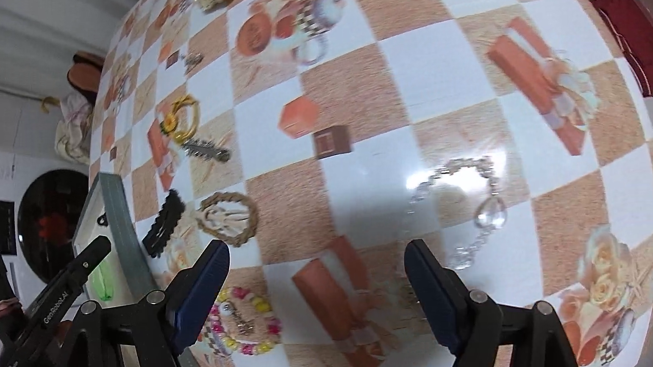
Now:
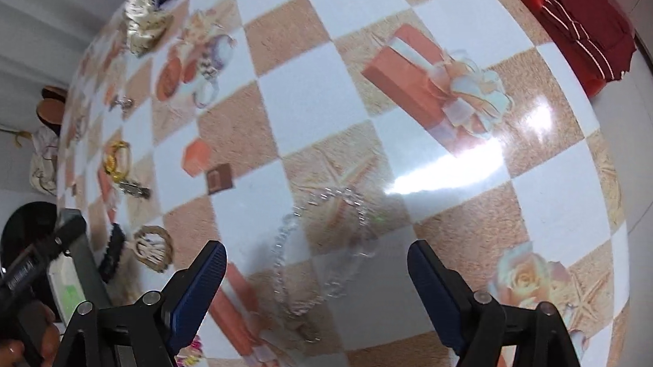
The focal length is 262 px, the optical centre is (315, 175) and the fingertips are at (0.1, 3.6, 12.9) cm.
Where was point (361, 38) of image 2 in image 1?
[481, 22]
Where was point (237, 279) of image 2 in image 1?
[347, 254]
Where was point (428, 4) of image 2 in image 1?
[533, 3]
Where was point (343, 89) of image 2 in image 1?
[470, 66]
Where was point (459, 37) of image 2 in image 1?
[560, 38]
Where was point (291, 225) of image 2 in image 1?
[420, 194]
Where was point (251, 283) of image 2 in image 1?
[364, 258]
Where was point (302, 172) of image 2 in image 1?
[434, 141]
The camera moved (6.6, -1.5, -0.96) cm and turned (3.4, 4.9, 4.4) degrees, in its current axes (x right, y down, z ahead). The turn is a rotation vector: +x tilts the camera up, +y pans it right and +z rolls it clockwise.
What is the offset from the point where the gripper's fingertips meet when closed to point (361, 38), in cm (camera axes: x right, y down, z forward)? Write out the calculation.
Same point in image 1: (481, 22)
Lens distortion: too large to triangulate
Estimated depth ≈ 16.0 cm
Right of the camera ≈ 3.1 cm
Down from the camera ≈ -9.4 cm
Offset = (right, down, depth) - fingertips = (3.1, -9.4, 16.0) - (0.1, 3.6, 12.9) = (3.0, -13.0, 3.1) cm
If I closed now, would that point be between the fingertips? no
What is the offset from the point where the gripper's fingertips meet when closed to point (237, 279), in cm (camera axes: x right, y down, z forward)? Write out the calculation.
Same point in image 1: (347, 254)
Lens distortion: too large to triangulate
Estimated depth ≈ 16.8 cm
Right of the camera ≈ -5.6 cm
Down from the camera ≈ 7.4 cm
Offset = (right, down, depth) - fingertips = (-5.6, 7.4, 16.8) - (0.1, 3.6, 12.9) = (-5.7, 3.8, 3.9) cm
If I closed now, would that point be between the fingertips? no
